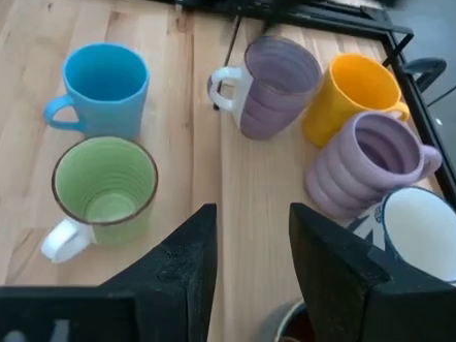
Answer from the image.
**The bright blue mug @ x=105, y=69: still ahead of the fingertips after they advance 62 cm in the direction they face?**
No.

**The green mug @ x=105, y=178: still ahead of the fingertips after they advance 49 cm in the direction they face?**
No.

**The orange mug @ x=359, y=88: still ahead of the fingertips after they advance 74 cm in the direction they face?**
No.

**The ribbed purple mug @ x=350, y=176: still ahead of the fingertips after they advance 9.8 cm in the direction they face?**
Yes.

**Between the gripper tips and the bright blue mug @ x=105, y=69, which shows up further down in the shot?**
The gripper tips are further down in the shot.

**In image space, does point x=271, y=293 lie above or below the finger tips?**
In the picture, point x=271, y=293 is below the finger tips.

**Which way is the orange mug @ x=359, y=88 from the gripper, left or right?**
That's right.

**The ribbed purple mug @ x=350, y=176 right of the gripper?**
Yes.

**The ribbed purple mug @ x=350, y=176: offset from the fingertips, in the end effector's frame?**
Go 11.3 cm to the right, 7.8 cm down and 20.8 cm forward.

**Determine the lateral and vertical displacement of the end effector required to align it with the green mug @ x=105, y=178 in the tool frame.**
Aligning the claw with the green mug @ x=105, y=178 in the tool frame takes 13.7 cm to the left and 8.8 cm down.

